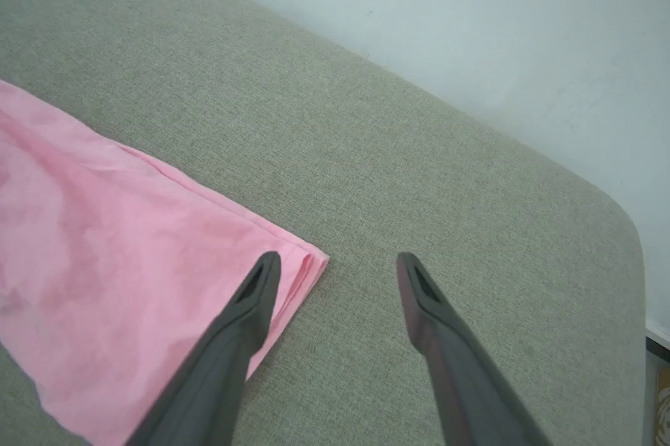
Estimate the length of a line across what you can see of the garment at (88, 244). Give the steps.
Physical size ≈ 15.9 cm
Edges: (20, 366), (140, 152)
Size in the image = √((140 - 20)² + (366 - 152)²) = 245 px
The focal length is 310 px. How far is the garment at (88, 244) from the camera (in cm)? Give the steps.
Distance from the camera = focal length × physical size / size in the image = 310 × 15.9 / 245 = 20.1 cm
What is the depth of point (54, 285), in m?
0.184
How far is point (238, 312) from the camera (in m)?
0.078
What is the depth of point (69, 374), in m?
0.171
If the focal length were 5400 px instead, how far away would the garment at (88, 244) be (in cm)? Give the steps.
Distance from the camera = focal length × physical size / size in the image = 5400 × 15.9 / 245 = 350.4 cm
